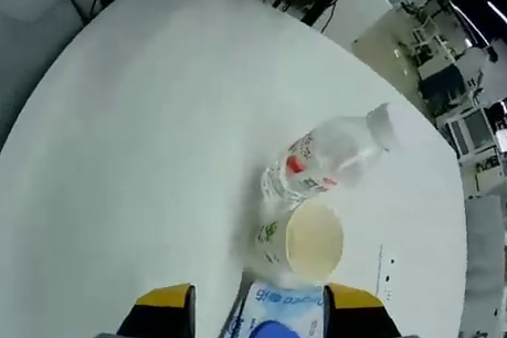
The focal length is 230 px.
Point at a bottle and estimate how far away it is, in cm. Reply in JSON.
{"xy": [336, 154], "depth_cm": 16.9}
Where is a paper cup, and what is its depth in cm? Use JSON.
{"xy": [297, 245], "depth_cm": 18.7}
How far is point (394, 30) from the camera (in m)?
3.294
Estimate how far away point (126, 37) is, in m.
0.253
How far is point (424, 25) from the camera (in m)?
2.674
